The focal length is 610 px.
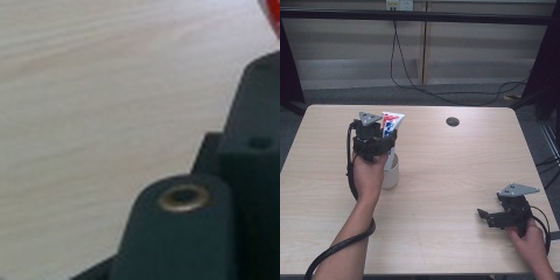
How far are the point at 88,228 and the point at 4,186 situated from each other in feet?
0.143

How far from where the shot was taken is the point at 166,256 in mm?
66

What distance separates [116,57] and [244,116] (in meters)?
0.254

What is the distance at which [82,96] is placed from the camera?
32.0 centimetres

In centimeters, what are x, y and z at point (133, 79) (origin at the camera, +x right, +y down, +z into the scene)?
(-0.3, -3.1, 32.3)

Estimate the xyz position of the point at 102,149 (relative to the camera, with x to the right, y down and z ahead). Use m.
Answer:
(-0.016, 0.004, 0.300)

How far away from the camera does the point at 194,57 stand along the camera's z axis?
329mm

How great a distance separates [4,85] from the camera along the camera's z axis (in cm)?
33.0

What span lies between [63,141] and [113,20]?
0.082 metres

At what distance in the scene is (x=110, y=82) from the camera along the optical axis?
32.4 centimetres

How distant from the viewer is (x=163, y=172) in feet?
0.948

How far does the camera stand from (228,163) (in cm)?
7.7

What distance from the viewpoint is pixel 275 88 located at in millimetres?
90

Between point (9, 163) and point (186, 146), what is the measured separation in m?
0.077

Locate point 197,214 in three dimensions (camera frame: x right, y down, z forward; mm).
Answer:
(7, 8, 71)

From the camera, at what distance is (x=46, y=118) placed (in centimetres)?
31.4
